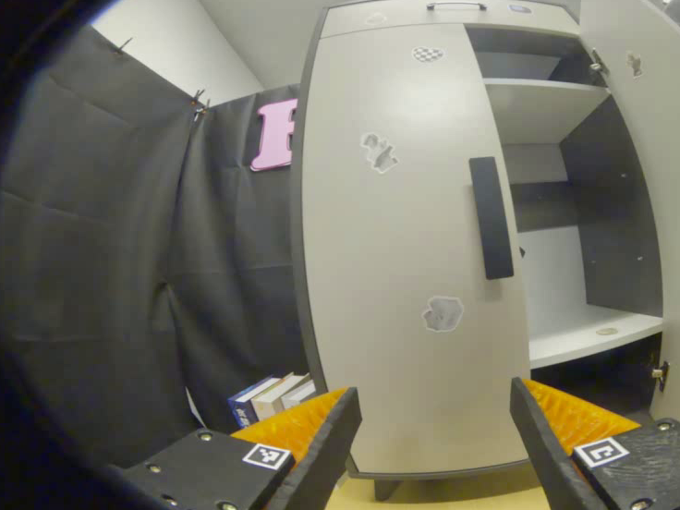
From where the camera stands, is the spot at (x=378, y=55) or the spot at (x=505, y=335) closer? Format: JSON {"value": "spot at (x=505, y=335)"}
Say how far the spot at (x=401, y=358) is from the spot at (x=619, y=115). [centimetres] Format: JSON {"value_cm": 54.4}
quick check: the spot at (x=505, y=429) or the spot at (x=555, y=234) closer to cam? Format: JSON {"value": "spot at (x=505, y=429)"}
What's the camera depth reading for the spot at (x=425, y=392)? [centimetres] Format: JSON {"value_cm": 32.7}
